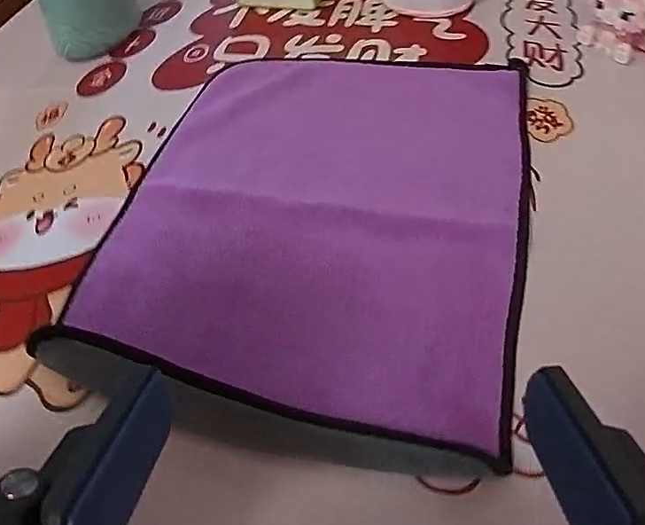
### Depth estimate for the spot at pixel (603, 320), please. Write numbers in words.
Thirty centimetres.

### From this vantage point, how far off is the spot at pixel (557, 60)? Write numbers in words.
Forty-five centimetres.

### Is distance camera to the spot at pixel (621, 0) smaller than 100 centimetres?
Yes.

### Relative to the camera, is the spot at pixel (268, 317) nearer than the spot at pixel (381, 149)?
Yes.

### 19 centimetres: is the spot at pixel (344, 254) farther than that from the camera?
Yes.

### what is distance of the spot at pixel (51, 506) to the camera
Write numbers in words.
Seven centimetres.

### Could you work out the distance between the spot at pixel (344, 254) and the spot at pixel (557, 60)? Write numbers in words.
Thirty centimetres.

